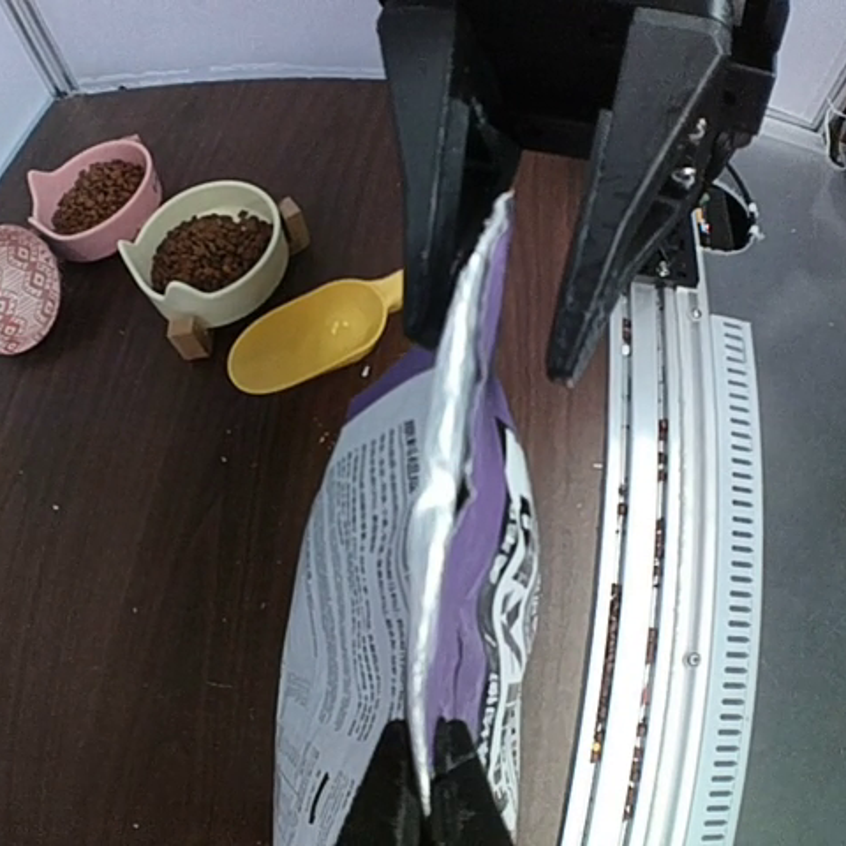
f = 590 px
From the wrist camera's point of view, how high or low is the cream bowl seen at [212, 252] relative to the gripper's aim? [millimetres] Up 44 mm.
distance left right from fingers to the cream bowl? [millimetres] Left 168 mm.
How far left/right must the TCP travel to sit in line with the rail? [millimetres] Right 169 mm.
From the fingertips, how far forward (along the gripper axis) is the rail? [millimetres] 245 mm.
